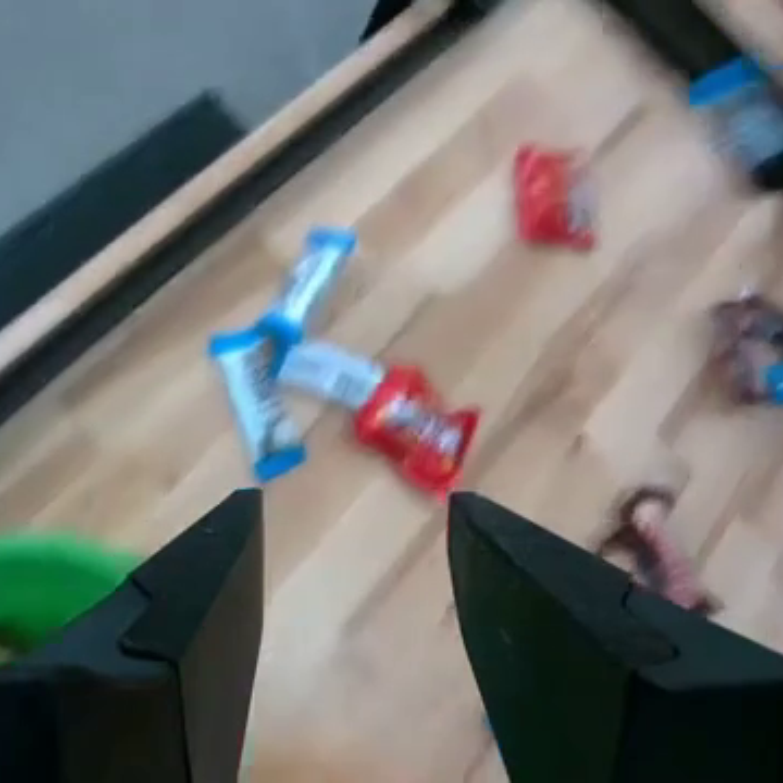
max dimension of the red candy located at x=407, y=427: 0.07 meters
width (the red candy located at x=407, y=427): 0.05 meters
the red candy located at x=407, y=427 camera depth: 0.45 meters
